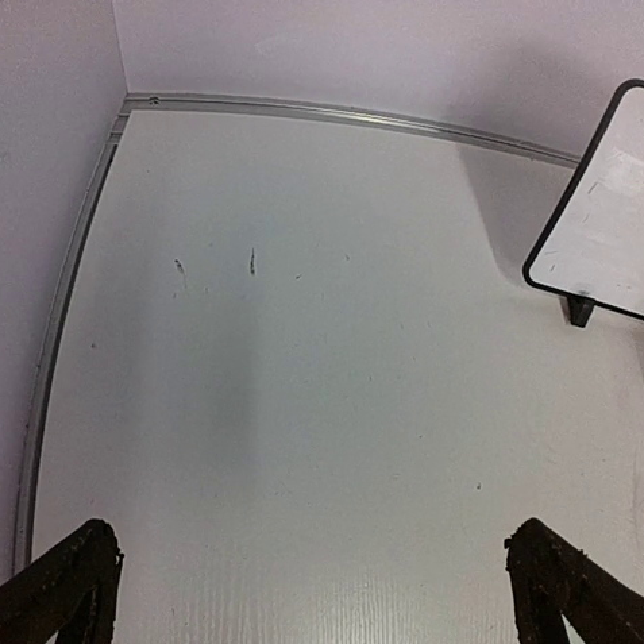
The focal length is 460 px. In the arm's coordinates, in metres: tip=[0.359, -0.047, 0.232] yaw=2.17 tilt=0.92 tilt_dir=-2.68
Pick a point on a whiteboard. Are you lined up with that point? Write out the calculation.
Whiteboard: pixel (312, 408)
Going straight down, the gripper lands at: (264, 533)
Offset right in the picture ≈ 0.034 m
Offset up in the picture ≈ 0.094 m
Picture right, in the arm's axes = (cos(yaw), sin(yaw)) = (cos(2.17), sin(2.17)) = (-0.564, 0.826)
Picture up, in the arm's axes = (-sin(yaw), cos(yaw)) = (-0.826, -0.564)
Move = offset right × picture right + offset up × picture up = 0.034 × (-0.564, 0.826) + 0.094 × (-0.826, -0.564) = (-0.097, -0.025) m
Target = tip + move = (0.359, -0.047) + (-0.097, -0.025) = (0.262, -0.072) m
Length of the move = √((-0.097)² + (-0.025)²) = 0.100 m
Lined up (within 0.02 m)? 0.100 ≥ 0.02, so no
